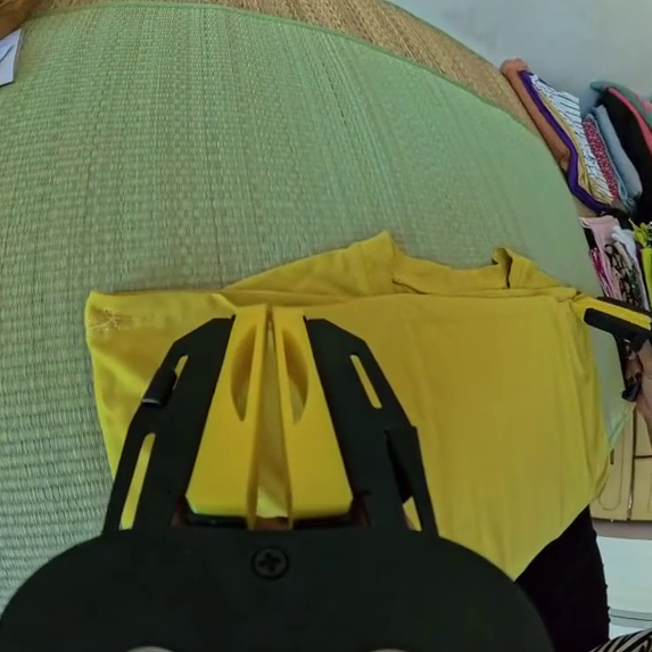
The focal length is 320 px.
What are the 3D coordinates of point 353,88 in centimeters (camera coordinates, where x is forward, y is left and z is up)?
(35.4, -4.8, 30.9)

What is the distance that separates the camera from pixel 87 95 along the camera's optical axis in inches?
7.59

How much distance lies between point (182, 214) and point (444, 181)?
0.337 meters

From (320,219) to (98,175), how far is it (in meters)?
0.193

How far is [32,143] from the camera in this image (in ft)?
0.537

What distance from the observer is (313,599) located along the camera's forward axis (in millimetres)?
43

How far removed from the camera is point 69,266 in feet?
0.563

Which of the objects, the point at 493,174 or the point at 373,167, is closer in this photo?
the point at 373,167

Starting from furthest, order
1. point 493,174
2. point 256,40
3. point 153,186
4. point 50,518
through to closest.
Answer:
point 493,174 → point 256,40 → point 153,186 → point 50,518

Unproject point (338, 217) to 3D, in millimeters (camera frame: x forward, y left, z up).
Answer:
(289, -14, 100)

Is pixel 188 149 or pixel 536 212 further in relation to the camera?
pixel 536 212

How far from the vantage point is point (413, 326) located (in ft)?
0.930

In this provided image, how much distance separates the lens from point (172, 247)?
211 millimetres

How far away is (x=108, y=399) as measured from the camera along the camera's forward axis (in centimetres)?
16.1

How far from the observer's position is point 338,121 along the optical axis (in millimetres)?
323

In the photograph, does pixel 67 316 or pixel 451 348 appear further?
pixel 451 348

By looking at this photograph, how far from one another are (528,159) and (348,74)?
50.4cm

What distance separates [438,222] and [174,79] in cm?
33.0

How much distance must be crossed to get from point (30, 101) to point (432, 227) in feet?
1.457

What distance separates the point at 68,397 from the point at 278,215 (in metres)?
0.213

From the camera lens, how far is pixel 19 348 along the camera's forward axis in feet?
0.477

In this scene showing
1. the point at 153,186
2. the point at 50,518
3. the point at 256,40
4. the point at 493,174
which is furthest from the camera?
the point at 493,174

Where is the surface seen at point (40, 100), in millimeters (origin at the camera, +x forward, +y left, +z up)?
(169, 252, 213)
